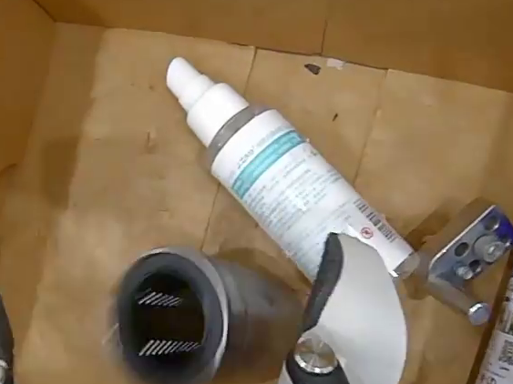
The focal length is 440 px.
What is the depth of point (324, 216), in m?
0.176
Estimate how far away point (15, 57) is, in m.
0.211
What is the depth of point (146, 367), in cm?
15.0
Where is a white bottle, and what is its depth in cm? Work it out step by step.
Location: (268, 166)
Edges: (247, 208), (311, 145)
Size in pixels = sqrt((311 - 247)^2 + (208 - 145)^2) = 90 px
Actual size ≈ 3.8 cm
Depth = focal length * actual size / size in pixels = 440 * 3.8 / 90 = 18.6 cm
